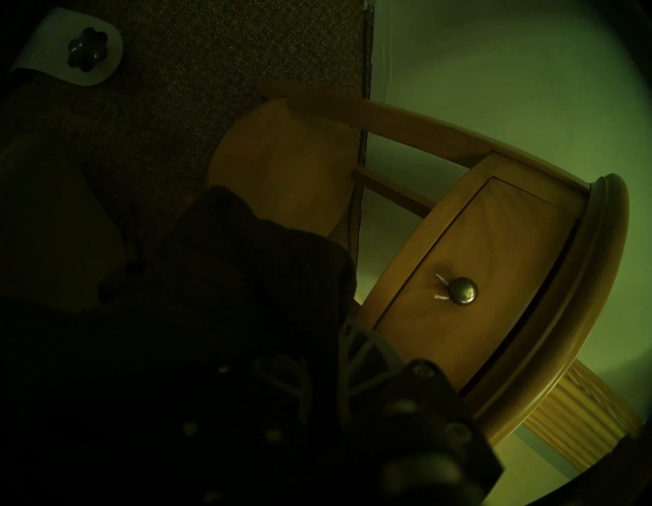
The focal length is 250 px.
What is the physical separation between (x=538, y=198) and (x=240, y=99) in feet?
1.831

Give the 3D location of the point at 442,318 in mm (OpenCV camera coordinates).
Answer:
(83, 46, 168)

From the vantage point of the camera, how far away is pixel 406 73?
574 millimetres

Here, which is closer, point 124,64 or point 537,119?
point 124,64

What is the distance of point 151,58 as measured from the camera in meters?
0.352

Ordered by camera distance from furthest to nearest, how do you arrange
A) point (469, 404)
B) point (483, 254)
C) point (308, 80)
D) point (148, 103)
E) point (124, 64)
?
point (308, 80) → point (148, 103) → point (124, 64) → point (483, 254) → point (469, 404)

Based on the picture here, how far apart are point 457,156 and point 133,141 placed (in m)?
0.541

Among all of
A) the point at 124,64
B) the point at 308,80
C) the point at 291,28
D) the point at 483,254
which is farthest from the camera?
the point at 308,80

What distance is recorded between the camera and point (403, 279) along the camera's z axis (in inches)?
7.43

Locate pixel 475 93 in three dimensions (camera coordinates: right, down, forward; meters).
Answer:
(0.329, -0.342, 0.475)

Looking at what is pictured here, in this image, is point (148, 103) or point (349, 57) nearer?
point (148, 103)

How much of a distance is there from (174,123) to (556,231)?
596mm

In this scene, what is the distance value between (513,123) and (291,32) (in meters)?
0.513

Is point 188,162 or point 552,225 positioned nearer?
point 552,225

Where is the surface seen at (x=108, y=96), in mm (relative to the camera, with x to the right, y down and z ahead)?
(-377, -272, 341)

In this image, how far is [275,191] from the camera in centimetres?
54.5

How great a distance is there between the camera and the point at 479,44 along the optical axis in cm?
41.0

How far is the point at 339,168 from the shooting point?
0.634 meters

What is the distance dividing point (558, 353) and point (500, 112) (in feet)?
1.791

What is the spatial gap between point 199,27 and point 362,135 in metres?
0.543

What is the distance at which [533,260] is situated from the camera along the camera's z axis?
0.492 ft

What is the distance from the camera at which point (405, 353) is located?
7.09 inches

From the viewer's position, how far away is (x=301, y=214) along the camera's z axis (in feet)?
2.086
